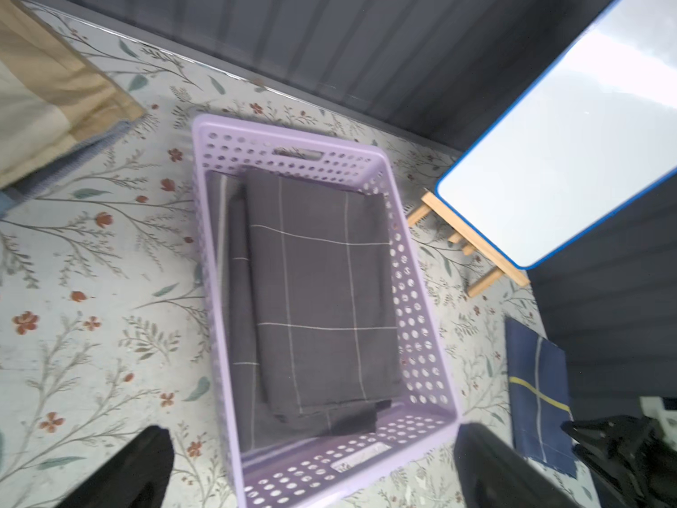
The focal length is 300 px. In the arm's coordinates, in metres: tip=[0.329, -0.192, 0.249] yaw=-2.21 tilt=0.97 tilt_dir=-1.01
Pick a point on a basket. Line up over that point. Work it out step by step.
Basket: pixel (288, 480)
Spot straight below the gripper: (196, 418)
Error right in the picture ~ 0.082 m
Error up in the picture ~ -0.049 m
Picture right, in the arm's axes = (cos(yaw), sin(yaw)) = (cos(-2.21), sin(-2.21)) = (-0.597, -0.803)
Picture up, in the arm's axes = (-sin(yaw), cos(yaw)) = (0.803, -0.597)
Move = error right * picture right + error up * picture up = 0.082 * (-0.597, -0.803) + (-0.049) * (0.803, -0.597) = (-0.088, -0.037) m
Target = tip + move = (0.329, -0.192) + (-0.088, -0.037) = (0.241, -0.229) m
Distance to move = sqrt((-0.088)**2 + (-0.037)**2) = 0.095 m
Already lined up (within 0.02 m)? 0.095 >= 0.02, so no
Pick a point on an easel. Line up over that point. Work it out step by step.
Easel: pixel (432, 206)
Spot straight below the gripper: (196, 418)
Error right in the picture ~ 0.280 m
Error up in the picture ~ 0.259 m
Picture right, in the arm's axes = (cos(yaw), sin(yaw)) = (cos(-2.21), sin(-2.21)) = (-0.597, -0.803)
Picture up, in the arm's axes = (-sin(yaw), cos(yaw)) = (0.803, -0.597)
Move = error right * picture right + error up * picture up = 0.280 * (-0.597, -0.803) + 0.259 * (0.803, -0.597) = (0.041, -0.379) m
Target = tip + move = (0.329, -0.192) + (0.041, -0.379) = (0.370, -0.571) m
Distance to move = sqrt(0.041**2 + (-0.379)**2) = 0.381 m
Already lined up (within 0.02 m)? 0.381 >= 0.02, so no
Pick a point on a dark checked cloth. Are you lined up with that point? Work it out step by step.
Dark checked cloth: pixel (318, 230)
Spot straight below the gripper: (196, 418)
Error right in the picture ~ 0.103 m
Error up in the picture ~ 0.189 m
Picture right, in the arm's axes = (cos(yaw), sin(yaw)) = (cos(-2.21), sin(-2.21)) = (-0.597, -0.803)
Picture up, in the arm's axes = (-sin(yaw), cos(yaw)) = (0.803, -0.597)
Move = error right * picture right + error up * picture up = 0.103 * (-0.597, -0.803) + 0.189 * (0.803, -0.597) = (0.090, -0.196) m
Target = tip + move = (0.329, -0.192) + (0.090, -0.196) = (0.419, -0.388) m
Distance to move = sqrt(0.090**2 + (-0.196)**2) = 0.216 m
Lined up (within 0.02 m)? 0.216 >= 0.02, so no
